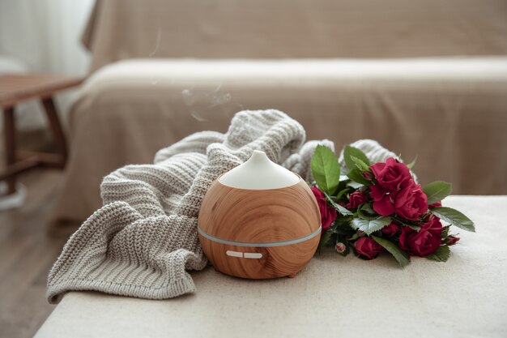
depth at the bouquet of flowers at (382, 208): 4.1 ft.
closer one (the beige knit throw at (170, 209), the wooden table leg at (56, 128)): The beige knit throw.
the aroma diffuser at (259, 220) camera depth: 3.7 ft.
